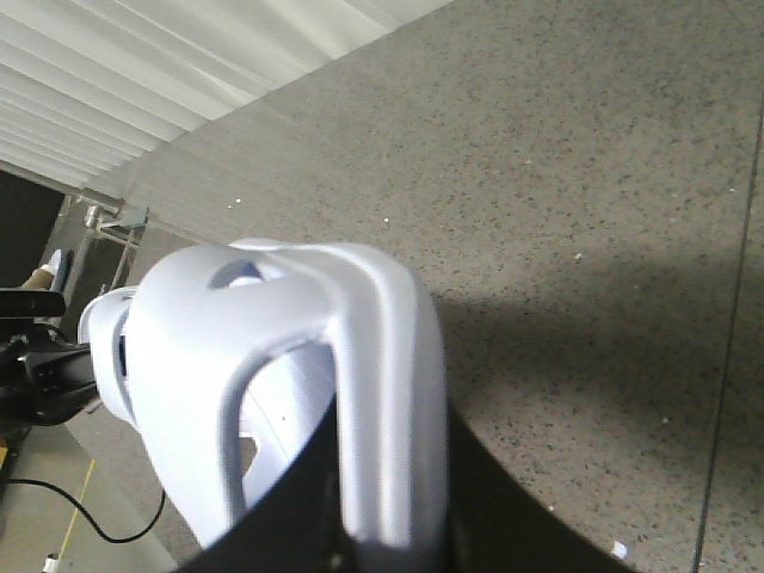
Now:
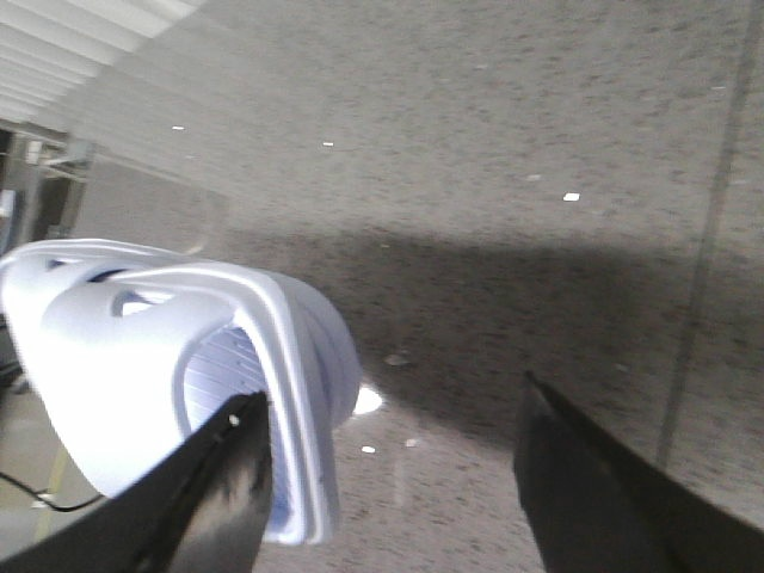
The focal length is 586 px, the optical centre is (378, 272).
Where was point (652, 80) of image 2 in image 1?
[676, 181]
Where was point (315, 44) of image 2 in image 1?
[374, 135]
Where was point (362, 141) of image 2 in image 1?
[418, 219]
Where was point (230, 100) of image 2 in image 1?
[291, 179]
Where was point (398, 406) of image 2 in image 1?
hidden
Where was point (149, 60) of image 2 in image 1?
[208, 139]
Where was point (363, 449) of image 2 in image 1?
hidden
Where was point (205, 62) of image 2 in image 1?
[266, 145]
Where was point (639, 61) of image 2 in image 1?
[664, 165]
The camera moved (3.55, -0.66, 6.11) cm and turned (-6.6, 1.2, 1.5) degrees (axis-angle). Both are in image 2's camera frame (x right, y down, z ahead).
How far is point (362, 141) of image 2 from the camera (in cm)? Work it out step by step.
Same point in image 1: (418, 219)
Lens distortion: small
With the camera's turn undone = (418, 219) rotated by (6.6, -1.2, -1.5) degrees = (404, 149)
Shift in x = 404 - 362 = 42 px
Pixels from centre = 404 - 378 = 26 px
Depth = (focal length * move right - pixels from centre * move ahead) / shift = (586 * 3.55 - 26 * 6.11) / 42 = (2080.3 - 158.86) / 42 = 1921.44 / 42 = 45.7 cm
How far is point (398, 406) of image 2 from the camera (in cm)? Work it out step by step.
Same point in image 1: hidden, so can't triangulate
Depth: about 36.4 cm
